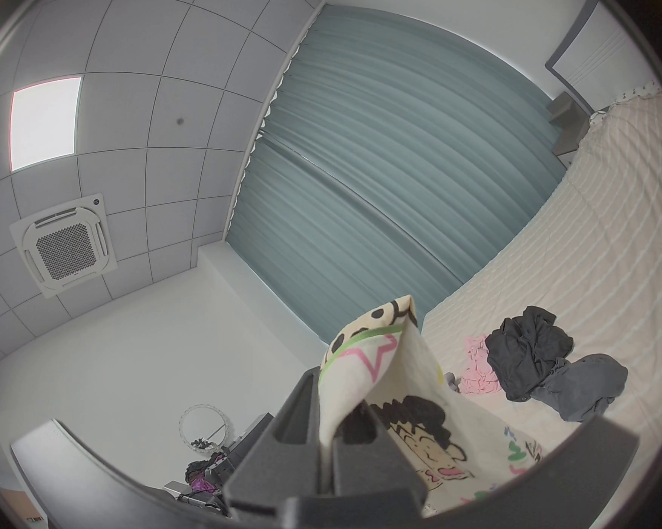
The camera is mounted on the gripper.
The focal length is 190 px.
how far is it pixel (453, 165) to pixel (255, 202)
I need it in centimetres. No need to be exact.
Approximately 214 centimetres.
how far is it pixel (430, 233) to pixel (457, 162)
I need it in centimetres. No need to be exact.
Approximately 60 centimetres.
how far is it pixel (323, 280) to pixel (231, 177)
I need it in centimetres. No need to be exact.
Approximately 172 centimetres.
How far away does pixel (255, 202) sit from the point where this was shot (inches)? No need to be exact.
I'd say 90 inches.
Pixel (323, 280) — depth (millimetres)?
It's 2154 millimetres away.
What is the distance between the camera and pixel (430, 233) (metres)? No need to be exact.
1.50 metres.
